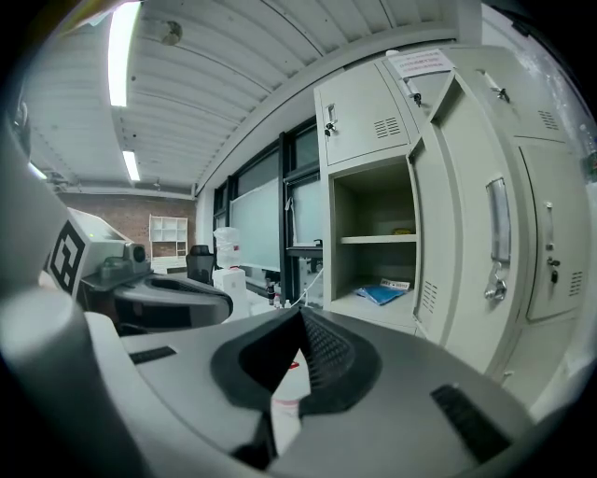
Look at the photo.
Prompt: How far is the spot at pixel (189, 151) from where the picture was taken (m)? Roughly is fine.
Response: 2.00 m

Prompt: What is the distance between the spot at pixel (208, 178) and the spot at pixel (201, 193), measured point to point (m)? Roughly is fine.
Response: 0.81 m

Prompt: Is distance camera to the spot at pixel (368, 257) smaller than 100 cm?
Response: Yes

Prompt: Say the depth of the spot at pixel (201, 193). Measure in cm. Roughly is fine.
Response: 325 cm

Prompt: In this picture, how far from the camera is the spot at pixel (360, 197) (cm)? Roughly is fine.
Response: 77 cm

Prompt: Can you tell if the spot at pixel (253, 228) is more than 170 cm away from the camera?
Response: Yes

